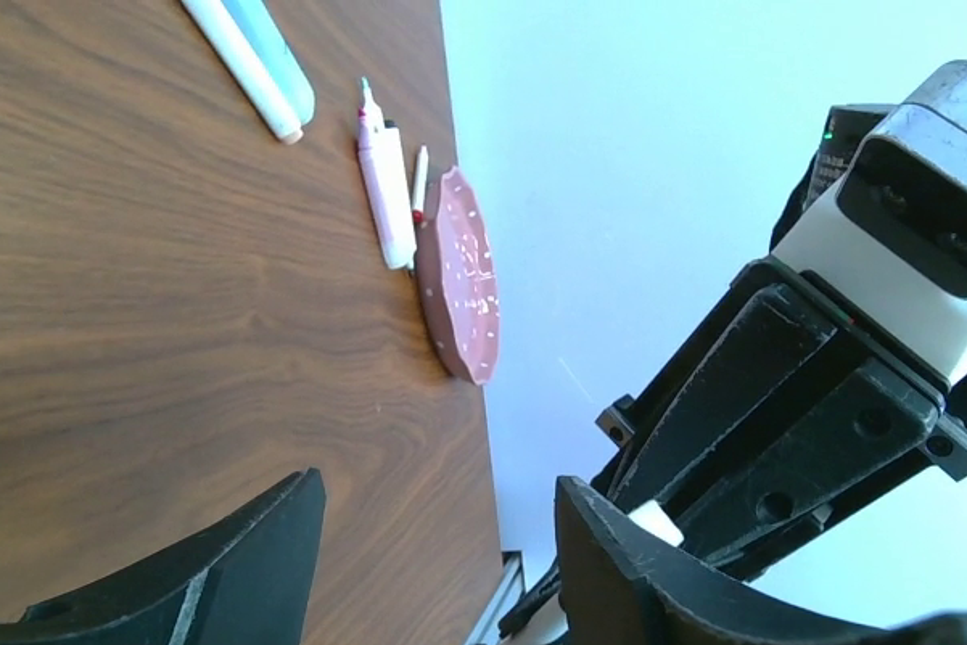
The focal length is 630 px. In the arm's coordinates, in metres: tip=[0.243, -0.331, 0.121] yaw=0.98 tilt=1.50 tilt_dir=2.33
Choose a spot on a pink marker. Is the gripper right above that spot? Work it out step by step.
Pink marker: at (382, 156)
Spot straight below the gripper: (66, 532)
Gap right in the picture ≈ 0.128 m
Gap up in the picture ≈ 0.286 m
Picture right, in the arm's axes = (cos(yaw), sin(yaw)) = (cos(0.98), sin(0.98)) = (0.557, 0.830)
Picture up, in the arm's axes = (-sin(yaw), cos(yaw)) = (-0.830, 0.557)
Move = gap right · picture right + gap up · picture up = 0.128 · (0.557, 0.830) + 0.286 · (-0.830, 0.557) = (-0.166, 0.266) m
New position = tip + move = (0.243, -0.331) + (-0.166, 0.266) = (0.077, -0.065) m
Distance to move = √((-0.166)² + 0.266²) = 0.314 m
Lined up (within 0.02 m)? 0.314 ≥ 0.02, so no
